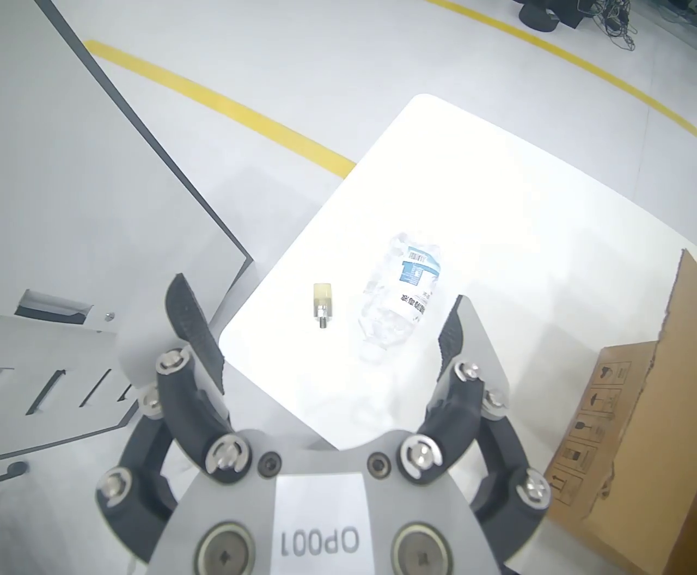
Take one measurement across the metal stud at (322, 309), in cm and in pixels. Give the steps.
Actual size: about 6.1 cm
Edges: (322, 283), (322, 328)
Size in the image = 328 - 283 = 45 px
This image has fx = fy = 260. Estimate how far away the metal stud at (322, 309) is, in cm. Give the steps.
Distance from the camera = focal length * actual size / size in the image = 260 * 6.1 / 45 = 35.2 cm
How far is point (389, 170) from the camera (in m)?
0.435
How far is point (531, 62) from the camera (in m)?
1.390
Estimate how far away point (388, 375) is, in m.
0.341
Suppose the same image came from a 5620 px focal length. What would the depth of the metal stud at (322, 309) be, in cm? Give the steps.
Distance from the camera = focal length * actual size / size in the image = 5620 * 6.1 / 45 = 761.8 cm
